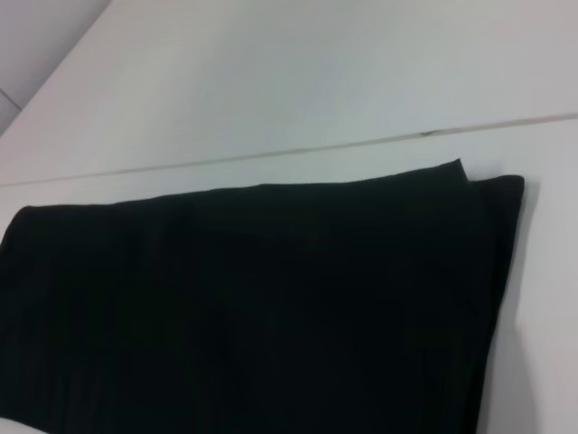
[request] Camera-to-point at column 183, row 49 range?
[reply] The point at column 183, row 49 sits about 714mm away.
[request] At what distance from the camera does the point at column 414, row 238 appear?
[reply] Somewhere near 330mm.
[request] Distance between the point at column 79, row 36 and the point at column 23, row 275 please
[reply] About 628mm, straight-line.
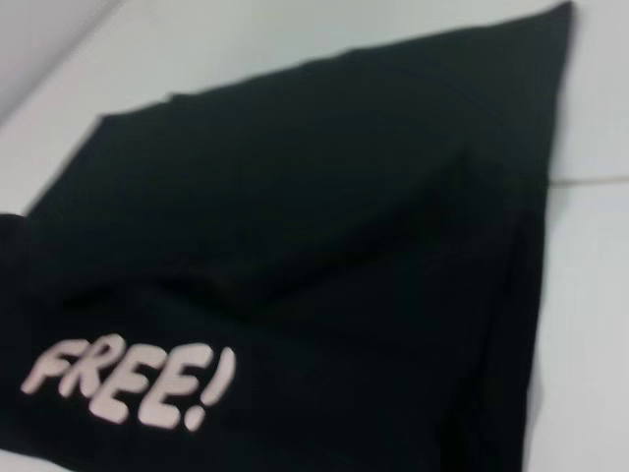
[request] Camera-to-point at column 253, row 43 range?
[reply] The point at column 253, row 43 sits about 696mm away.
[request] At what distance from the camera does the point at column 306, row 280 appear?
[reply] Somewhere near 381mm.
[request] Distance between the point at column 531, row 376 and the point at column 267, row 32 please
[reply] About 541mm, straight-line.
